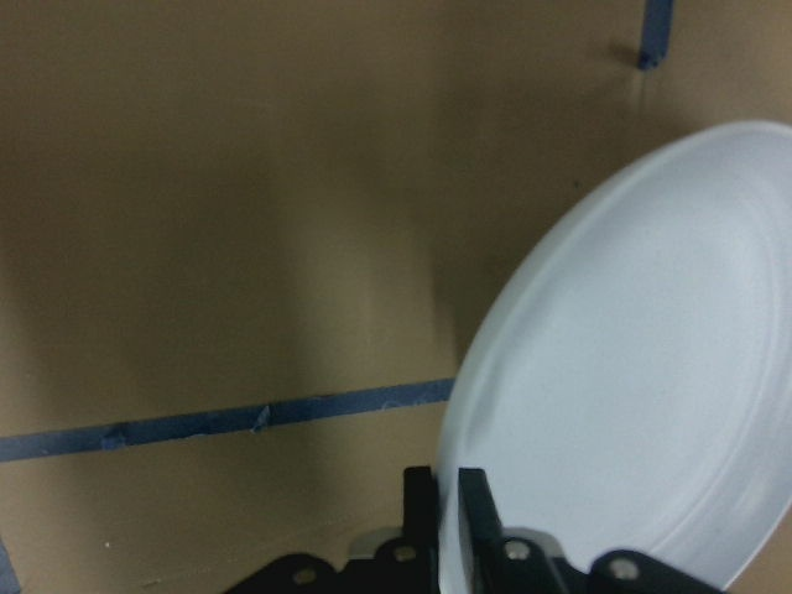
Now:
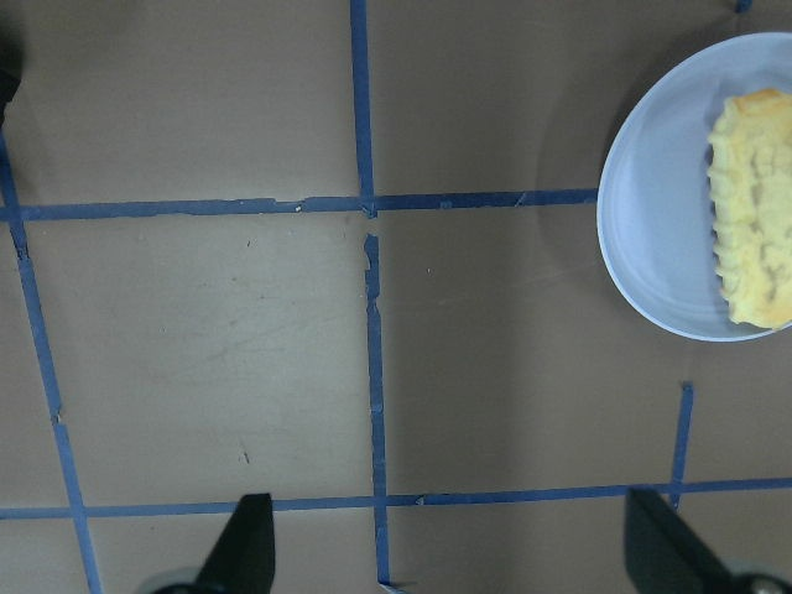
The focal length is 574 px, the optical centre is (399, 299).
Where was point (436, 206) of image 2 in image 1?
[95, 445]
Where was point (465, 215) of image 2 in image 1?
[160, 453]
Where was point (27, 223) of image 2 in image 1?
out of view
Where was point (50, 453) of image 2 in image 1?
out of view
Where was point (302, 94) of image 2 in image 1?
out of view
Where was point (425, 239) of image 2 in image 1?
[88, 499]
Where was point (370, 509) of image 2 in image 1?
out of view
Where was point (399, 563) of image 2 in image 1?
out of view
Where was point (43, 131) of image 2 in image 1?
out of view
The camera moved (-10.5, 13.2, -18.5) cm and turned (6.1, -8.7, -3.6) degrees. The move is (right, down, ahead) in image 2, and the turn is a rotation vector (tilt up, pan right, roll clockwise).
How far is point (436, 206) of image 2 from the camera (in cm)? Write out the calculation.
Same point in image 1: (95, 445)
Lens distortion: small
Without the rotation = (95, 445) rotated by (-6.1, 8.7, 3.6) degrees = (182, 484)
Shift in y = 484 - 206 = 278 px
Pixels from centre = 484 - 299 = 185 px
Depth = (focal length · move down - pixels from centre · move ahead) / shift = (574 · 13.2 - 185 · (-18.5)) / 278 = (7576.8 - (-3422.5)) / 278 = 10999.3 / 278 = 39.6 cm
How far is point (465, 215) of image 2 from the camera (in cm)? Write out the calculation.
Same point in image 1: (160, 453)
Lens distortion: small
Without the rotation = (160, 453) rotated by (-6.1, 8.7, 3.6) degrees = (240, 498)
Shift in y = 498 - 215 = 283 px
Pixels from centre = 498 - 299 = 199 px
Depth = (focal length · move down - pixels from centre · move ahead) / shift = (574 · 13.2 - 199 · (-18.5)) / 283 = (7576.8 - (-3681.5)) / 283 = 11258.3 / 283 = 39.8 cm
